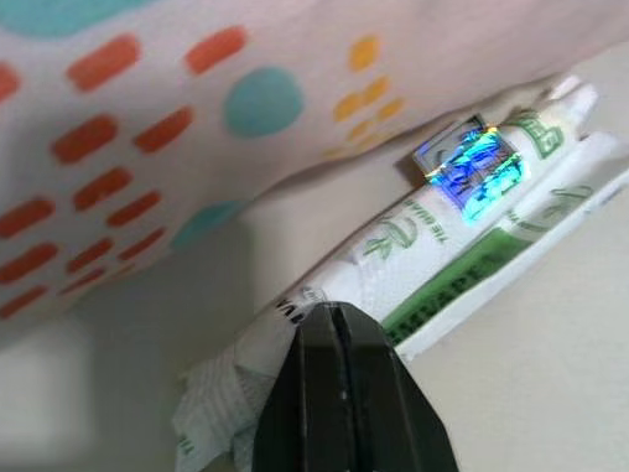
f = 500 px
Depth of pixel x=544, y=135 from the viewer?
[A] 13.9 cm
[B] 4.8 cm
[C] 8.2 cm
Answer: [A]
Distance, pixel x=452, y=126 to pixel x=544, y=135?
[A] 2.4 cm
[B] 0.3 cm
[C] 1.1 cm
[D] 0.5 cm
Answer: [A]
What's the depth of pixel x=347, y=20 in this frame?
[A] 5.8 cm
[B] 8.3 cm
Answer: [B]
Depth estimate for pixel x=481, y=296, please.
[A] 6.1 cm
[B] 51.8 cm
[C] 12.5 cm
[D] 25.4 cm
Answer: [C]
